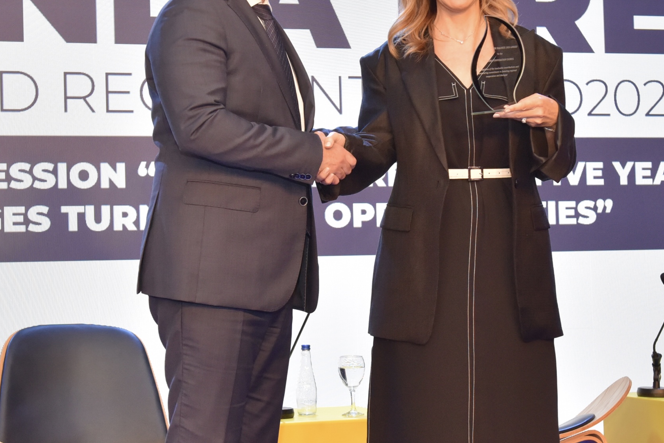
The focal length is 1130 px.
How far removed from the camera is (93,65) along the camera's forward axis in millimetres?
5112

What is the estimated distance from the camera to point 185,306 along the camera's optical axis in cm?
254

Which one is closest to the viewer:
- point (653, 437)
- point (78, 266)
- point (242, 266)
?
point (242, 266)

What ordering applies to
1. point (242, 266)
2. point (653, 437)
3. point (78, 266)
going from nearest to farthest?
1. point (242, 266)
2. point (653, 437)
3. point (78, 266)

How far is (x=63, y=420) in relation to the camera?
4.27 meters

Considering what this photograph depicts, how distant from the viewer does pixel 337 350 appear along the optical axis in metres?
5.18

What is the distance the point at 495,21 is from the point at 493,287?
661 millimetres

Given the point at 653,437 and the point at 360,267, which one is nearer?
the point at 653,437

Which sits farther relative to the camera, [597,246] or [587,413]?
[597,246]

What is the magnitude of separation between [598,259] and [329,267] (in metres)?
1.32

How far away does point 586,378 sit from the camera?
17.5 ft

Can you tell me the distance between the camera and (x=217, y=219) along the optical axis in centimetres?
252

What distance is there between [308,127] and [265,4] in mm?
311

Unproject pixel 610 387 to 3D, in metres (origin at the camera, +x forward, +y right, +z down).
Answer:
(4.37, 1.10, 0.66)

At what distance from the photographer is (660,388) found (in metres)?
4.25

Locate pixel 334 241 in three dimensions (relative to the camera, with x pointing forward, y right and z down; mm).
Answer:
(5223, 14, 93)

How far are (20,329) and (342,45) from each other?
199 cm

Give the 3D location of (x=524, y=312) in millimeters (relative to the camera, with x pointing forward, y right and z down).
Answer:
(2674, 463, 217)

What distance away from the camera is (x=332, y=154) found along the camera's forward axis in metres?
2.58

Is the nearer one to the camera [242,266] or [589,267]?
[242,266]

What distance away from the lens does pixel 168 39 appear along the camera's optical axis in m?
2.55

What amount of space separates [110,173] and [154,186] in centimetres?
245

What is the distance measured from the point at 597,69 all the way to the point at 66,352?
9.42ft
